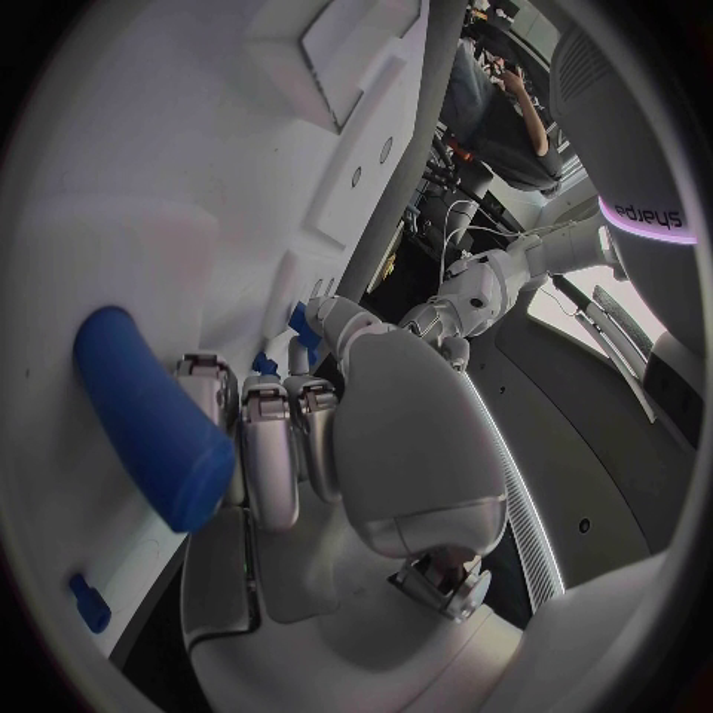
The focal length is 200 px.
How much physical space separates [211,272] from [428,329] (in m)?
0.308

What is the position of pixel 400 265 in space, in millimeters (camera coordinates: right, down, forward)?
(663, -961, 2504)

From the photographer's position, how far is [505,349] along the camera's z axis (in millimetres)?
2023

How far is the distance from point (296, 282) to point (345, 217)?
0.211 feet

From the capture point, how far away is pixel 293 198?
0.087m

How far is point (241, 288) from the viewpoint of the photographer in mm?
86

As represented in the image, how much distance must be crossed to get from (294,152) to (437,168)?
2.841 feet

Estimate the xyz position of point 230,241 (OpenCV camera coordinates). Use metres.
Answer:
(-0.046, -0.035, 0.065)

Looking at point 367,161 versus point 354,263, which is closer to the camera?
point 367,161

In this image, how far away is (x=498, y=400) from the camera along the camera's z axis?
6.168 ft

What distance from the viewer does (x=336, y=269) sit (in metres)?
0.216

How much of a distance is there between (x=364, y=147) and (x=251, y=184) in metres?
0.095

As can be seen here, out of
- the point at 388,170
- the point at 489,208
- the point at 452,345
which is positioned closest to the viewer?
the point at 388,170

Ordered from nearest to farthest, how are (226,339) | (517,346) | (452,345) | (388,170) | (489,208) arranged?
(226,339), (388,170), (452,345), (489,208), (517,346)

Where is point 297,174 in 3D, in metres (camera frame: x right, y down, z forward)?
(-0.025, -0.069, 0.079)

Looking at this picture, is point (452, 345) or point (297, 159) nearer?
point (297, 159)

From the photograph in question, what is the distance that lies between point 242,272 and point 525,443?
2.076 m

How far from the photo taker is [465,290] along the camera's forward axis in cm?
29.3

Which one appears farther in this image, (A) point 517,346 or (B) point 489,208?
(A) point 517,346

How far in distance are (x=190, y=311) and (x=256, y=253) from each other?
4.0 centimetres

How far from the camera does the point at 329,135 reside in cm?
8.0

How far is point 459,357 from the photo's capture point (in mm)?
269

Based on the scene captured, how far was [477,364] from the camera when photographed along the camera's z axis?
101.93 inches
